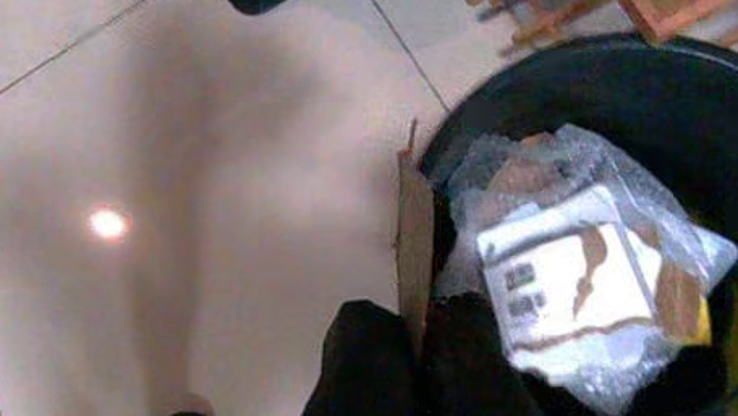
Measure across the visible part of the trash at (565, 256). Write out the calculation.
True size ≈ 19.1 cm
Edge pixels: (459, 166), (677, 350)
Size in the image = √((677 − 459)² + (350 − 166)²) = 285 px
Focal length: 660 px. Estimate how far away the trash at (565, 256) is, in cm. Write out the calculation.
Depth = focal length × true size ÷ size in the image = 660 × 19.1 ÷ 285 = 44.2 cm
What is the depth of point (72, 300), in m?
0.674
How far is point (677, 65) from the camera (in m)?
0.427
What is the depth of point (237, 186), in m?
0.674
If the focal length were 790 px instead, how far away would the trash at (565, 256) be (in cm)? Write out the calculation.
Depth = focal length × true size ÷ size in the image = 790 × 19.1 ÷ 285 = 52.9 cm
